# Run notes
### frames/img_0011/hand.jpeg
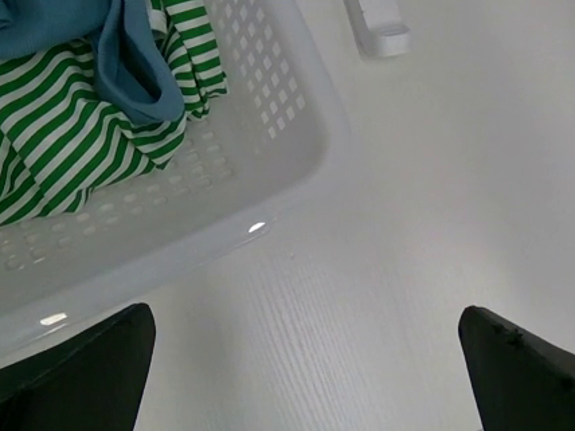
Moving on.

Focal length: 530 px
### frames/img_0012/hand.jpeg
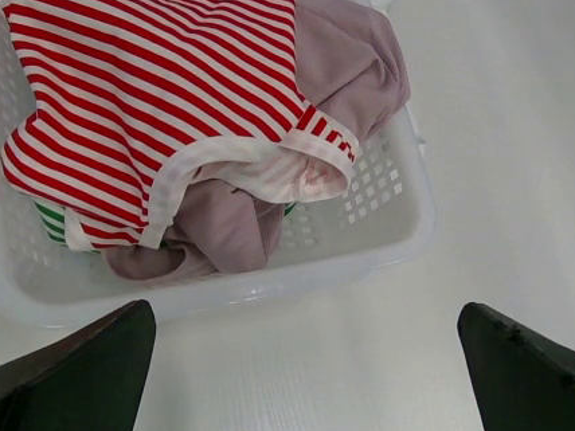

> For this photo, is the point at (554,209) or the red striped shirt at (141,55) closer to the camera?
red striped shirt at (141,55)
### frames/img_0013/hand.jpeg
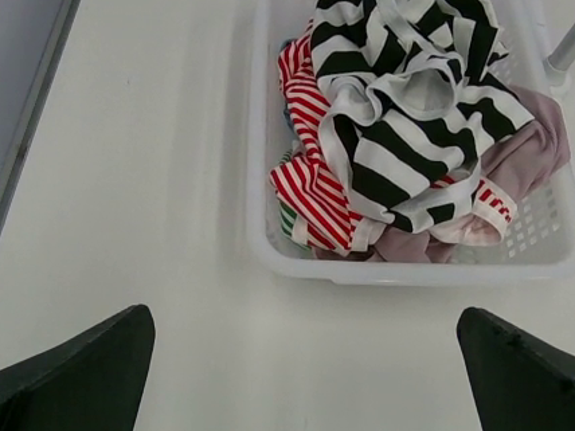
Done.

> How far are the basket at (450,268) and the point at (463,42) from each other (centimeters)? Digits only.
19.8
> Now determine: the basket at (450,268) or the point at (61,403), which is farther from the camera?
basket at (450,268)
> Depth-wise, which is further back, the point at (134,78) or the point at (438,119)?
point at (134,78)
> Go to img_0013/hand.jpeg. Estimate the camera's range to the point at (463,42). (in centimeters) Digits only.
44.2
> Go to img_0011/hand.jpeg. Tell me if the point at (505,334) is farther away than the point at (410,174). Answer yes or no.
no
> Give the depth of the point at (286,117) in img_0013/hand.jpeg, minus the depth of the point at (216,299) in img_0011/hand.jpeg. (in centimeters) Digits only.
14.8
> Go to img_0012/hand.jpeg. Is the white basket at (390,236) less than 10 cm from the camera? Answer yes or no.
no
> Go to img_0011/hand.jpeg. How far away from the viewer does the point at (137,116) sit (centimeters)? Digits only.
29.1
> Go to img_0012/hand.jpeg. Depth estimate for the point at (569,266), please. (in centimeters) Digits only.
48.1
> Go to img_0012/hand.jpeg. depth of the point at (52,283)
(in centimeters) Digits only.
31.4
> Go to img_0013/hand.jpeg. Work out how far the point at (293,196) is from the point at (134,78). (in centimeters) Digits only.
27.0
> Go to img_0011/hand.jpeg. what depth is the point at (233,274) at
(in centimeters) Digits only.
35.2
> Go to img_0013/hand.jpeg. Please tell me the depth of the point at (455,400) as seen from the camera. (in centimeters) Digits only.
42.8
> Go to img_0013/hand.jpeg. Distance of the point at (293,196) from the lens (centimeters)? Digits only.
41.2
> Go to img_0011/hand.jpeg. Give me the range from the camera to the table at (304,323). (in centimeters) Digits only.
35.5
